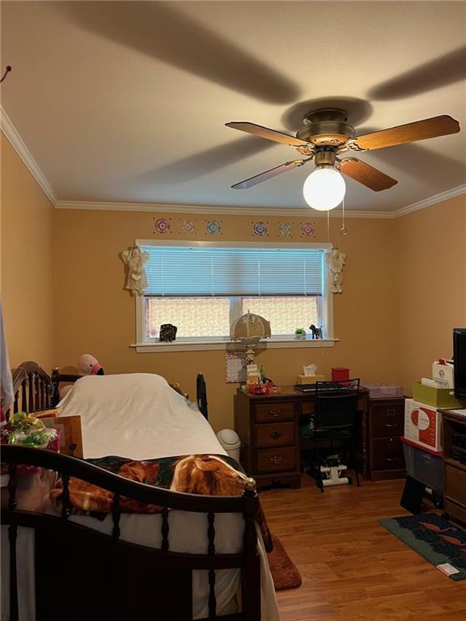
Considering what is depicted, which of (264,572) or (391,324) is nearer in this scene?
(264,572)

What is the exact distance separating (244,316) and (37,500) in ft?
9.93

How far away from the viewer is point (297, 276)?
15.5ft

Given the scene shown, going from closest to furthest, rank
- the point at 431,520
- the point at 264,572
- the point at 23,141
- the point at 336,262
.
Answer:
the point at 264,572 → the point at 23,141 → the point at 431,520 → the point at 336,262

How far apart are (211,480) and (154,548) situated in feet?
0.99

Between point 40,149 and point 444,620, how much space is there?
335cm

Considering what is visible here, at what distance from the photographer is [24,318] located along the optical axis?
117 inches

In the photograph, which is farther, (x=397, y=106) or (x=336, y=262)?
(x=336, y=262)

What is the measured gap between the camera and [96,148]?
9.20 ft

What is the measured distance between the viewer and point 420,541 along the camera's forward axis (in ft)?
9.83

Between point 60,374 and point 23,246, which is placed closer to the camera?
point 23,246

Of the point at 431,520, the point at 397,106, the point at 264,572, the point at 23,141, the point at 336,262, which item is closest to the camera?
the point at 264,572

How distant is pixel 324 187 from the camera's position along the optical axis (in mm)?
2186

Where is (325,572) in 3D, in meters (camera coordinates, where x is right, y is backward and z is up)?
(0.54, -2.68, -1.52)

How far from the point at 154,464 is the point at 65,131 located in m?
1.85

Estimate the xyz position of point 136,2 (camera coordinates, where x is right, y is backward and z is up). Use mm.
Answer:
(-308, -1473, 982)

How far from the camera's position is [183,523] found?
1636mm

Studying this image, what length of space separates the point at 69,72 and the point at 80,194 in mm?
2106

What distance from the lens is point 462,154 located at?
300 cm

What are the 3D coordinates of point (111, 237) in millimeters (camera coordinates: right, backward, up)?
(-1128, -4289, 678)

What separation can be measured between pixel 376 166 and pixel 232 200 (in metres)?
1.39

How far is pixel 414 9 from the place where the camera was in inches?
61.0

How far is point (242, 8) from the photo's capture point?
152 centimetres
